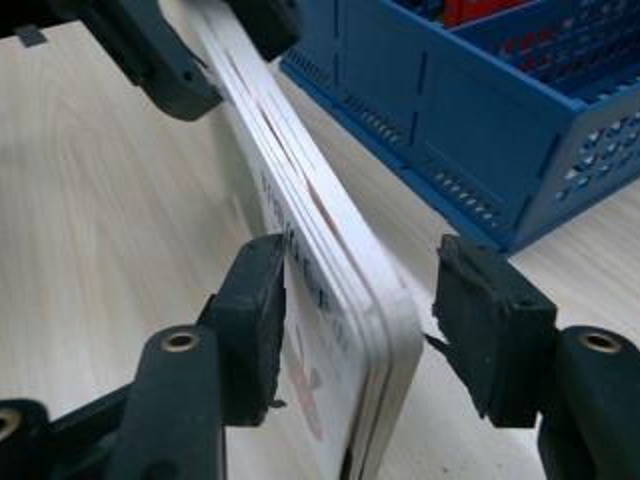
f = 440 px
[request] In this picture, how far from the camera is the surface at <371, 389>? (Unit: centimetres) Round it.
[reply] Maybe 8 cm.
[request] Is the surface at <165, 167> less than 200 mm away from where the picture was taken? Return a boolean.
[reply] false
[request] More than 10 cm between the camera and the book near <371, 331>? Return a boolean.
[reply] false
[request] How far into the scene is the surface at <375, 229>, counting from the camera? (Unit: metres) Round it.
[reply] 0.25 m from the camera.
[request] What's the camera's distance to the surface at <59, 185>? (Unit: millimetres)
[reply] Roughly 287 mm from the viewpoint.
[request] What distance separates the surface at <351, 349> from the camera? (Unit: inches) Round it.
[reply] 3 in.
